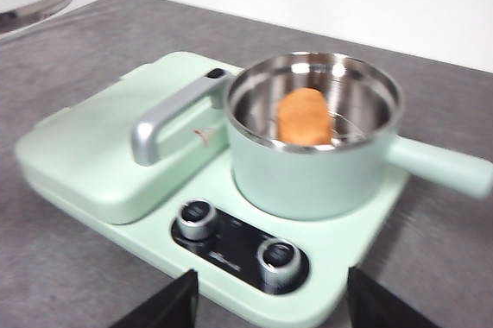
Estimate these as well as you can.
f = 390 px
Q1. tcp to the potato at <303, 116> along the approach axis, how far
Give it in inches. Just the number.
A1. 8.8

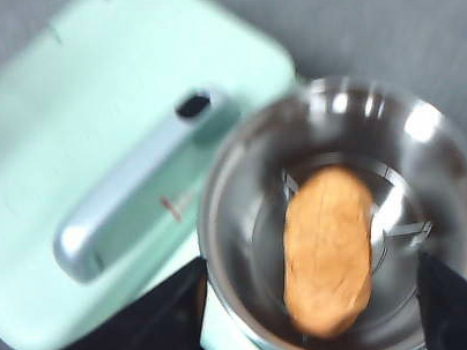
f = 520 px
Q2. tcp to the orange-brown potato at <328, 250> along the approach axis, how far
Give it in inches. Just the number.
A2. 5.1

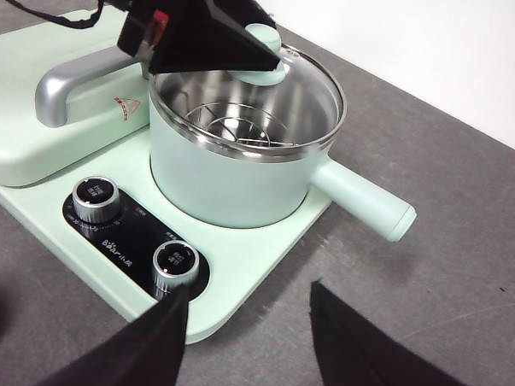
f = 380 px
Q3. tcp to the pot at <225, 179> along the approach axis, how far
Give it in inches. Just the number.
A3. 6.4

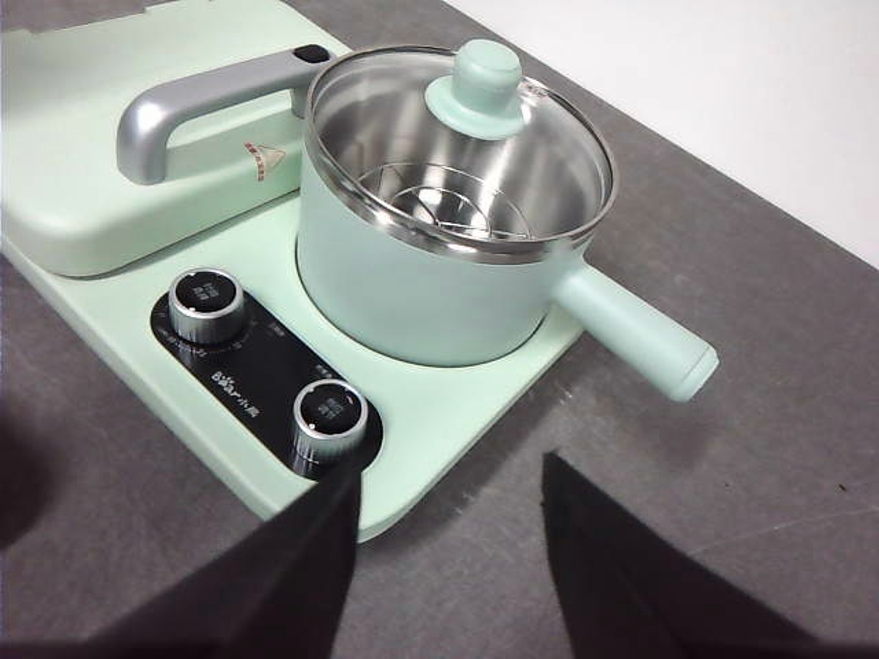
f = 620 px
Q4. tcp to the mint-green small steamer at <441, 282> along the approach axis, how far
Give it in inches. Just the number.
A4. 6.3

